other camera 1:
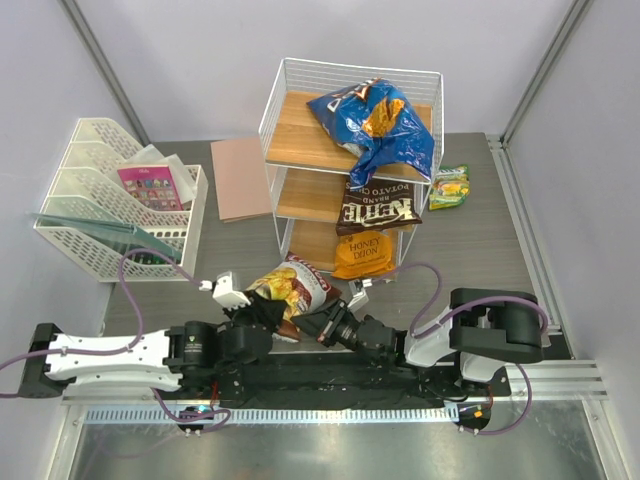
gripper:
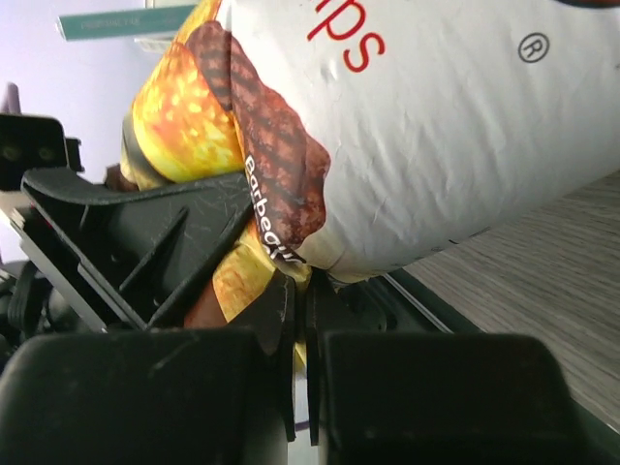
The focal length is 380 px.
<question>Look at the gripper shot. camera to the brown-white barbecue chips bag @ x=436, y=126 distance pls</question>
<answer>The distance between the lens and the brown-white barbecue chips bag @ x=436, y=126 is 3.3 inches.</answer>
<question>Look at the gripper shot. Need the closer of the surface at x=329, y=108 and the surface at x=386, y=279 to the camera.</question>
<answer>Of the surface at x=386, y=279 and the surface at x=329, y=108, the one nearer the lens is the surface at x=329, y=108.</answer>
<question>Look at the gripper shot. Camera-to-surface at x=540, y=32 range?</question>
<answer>The surface at x=540, y=32 is at a depth of 2.9 inches.</answer>
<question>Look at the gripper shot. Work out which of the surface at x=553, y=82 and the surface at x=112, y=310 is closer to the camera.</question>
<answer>Of the two, the surface at x=553, y=82 and the surface at x=112, y=310, the one nearest the camera is the surface at x=553, y=82.</answer>
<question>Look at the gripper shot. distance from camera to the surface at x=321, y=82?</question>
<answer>The image puts the surface at x=321, y=82 at a depth of 3.3 inches.</answer>
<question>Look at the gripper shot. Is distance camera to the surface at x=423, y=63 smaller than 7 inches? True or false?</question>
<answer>true</answer>
